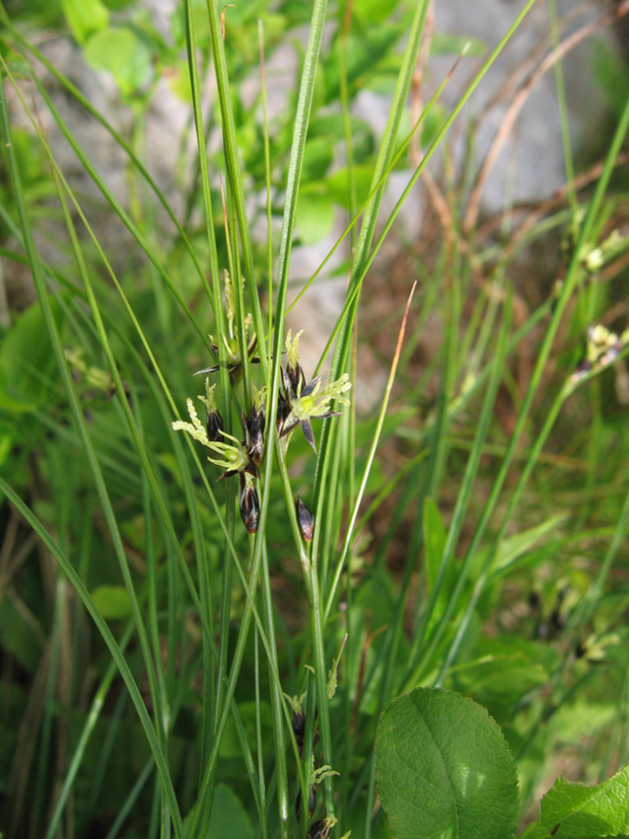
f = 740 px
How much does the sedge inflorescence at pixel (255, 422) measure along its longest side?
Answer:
Approximately 2.6 centimetres.
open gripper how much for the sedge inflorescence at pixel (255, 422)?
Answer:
It measures about 1.7 centimetres.
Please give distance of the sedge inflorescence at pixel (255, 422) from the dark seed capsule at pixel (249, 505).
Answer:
Around 0.8 centimetres, point to point.
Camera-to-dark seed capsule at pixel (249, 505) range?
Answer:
7.4 centimetres or so.
